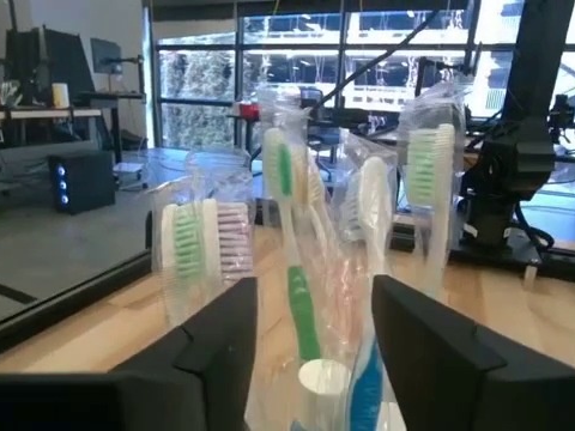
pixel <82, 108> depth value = 355.9cm.
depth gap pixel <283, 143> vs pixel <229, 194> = 2.7cm.
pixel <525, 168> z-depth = 45.6cm.
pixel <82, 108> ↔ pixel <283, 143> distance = 400.9cm.
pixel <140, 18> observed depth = 494.8cm.
